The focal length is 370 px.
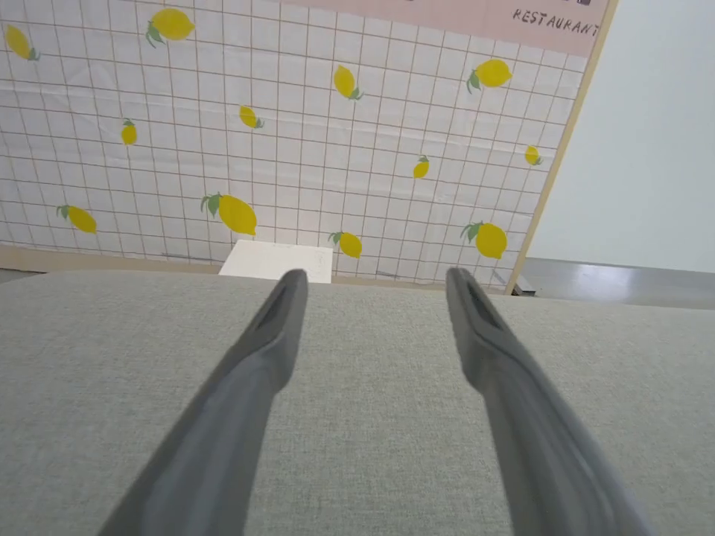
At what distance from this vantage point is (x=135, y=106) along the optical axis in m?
0.680

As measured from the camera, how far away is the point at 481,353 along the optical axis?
8.9 cm

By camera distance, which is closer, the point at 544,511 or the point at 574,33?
the point at 544,511

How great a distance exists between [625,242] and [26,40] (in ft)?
5.035

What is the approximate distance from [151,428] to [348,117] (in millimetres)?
649

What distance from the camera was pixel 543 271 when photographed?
110.4 centimetres

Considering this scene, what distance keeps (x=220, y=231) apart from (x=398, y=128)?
44.7 cm

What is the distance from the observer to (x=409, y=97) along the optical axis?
699mm

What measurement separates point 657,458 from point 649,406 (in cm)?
4.8

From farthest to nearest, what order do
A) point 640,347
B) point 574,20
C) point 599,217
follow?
1. point 599,217
2. point 574,20
3. point 640,347

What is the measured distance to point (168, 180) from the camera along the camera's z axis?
2.489ft

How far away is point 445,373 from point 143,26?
0.751 m

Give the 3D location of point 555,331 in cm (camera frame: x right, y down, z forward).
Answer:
(17.2, 5.5, 31.7)

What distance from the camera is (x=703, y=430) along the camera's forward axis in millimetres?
227

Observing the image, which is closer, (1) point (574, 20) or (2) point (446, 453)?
(2) point (446, 453)

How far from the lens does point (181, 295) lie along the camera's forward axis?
0.310m

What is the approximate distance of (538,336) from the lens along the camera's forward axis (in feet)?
1.009

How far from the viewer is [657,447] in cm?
21.2

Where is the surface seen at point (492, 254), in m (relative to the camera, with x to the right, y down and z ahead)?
(0.328, -0.033, 0.886)

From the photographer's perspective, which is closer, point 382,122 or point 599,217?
point 382,122

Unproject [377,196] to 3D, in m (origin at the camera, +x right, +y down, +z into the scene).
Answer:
(0.044, -0.159, 0.798)

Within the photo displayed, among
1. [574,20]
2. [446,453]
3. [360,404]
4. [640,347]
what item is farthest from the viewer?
[574,20]

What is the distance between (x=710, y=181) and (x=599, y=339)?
1.121 metres
